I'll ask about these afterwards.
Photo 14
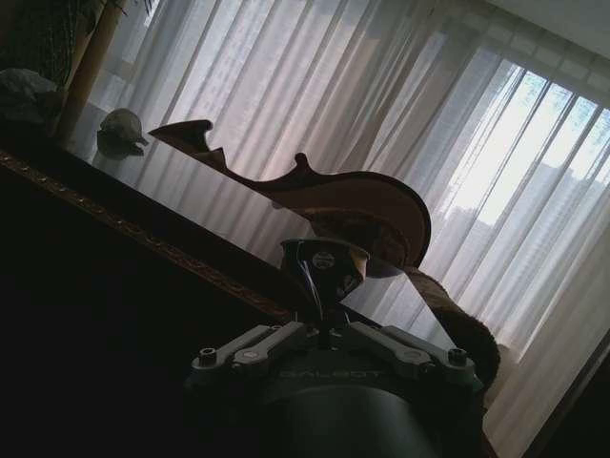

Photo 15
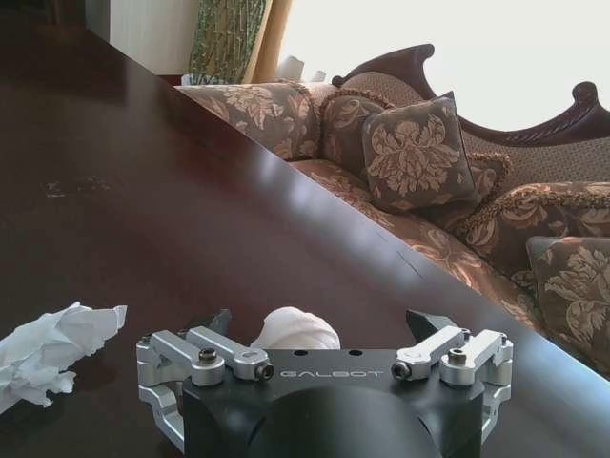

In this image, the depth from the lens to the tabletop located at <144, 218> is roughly 30 cm.
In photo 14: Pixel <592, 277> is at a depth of 187 cm.
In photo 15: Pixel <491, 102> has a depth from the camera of 145 cm.
